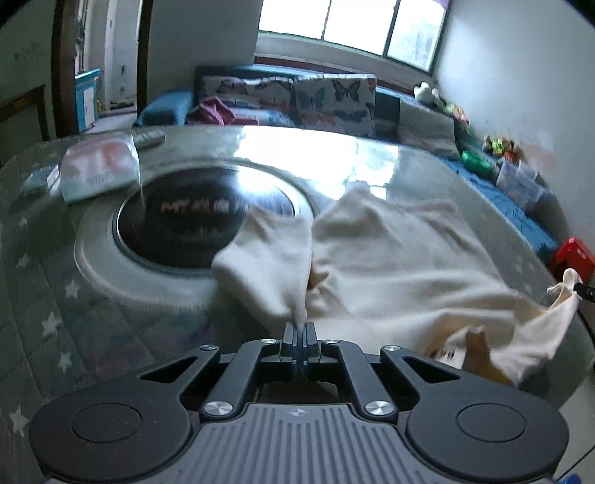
I'm trying to figure out how much farther back the surface at x=103, y=196 is than the surface at x=170, y=267. Any idea in millimeters? -> Just about 57 millimetres.
is the surface at x=480, y=175 more distant from the lens than the surface at x=288, y=252
Write 1 for yes and 0 for no. -> 1
Estimate the camera's range to the surface at x=215, y=217. In millimeters, please. -> The surface at x=215, y=217 sits about 315 millimetres away.
Determine whether the surface at x=72, y=360 is positioned at a distance of less than 300 millimetres from the camera. Write 1 for yes and 0 for no. -> 1
